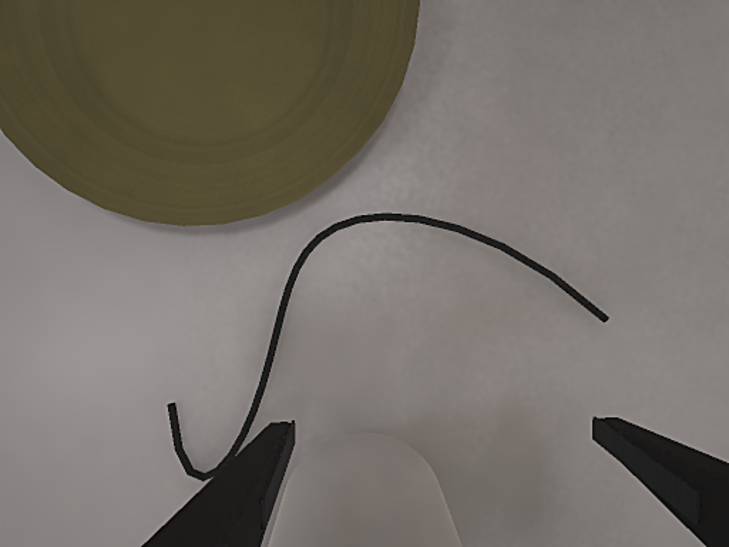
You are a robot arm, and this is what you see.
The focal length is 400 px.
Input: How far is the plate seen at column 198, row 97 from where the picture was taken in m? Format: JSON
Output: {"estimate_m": 0.178}
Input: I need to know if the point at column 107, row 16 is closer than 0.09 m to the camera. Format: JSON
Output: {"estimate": false}
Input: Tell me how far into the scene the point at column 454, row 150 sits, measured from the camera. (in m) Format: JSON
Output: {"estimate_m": 0.186}
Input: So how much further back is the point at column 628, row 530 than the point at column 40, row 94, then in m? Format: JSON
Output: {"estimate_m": 0.029}
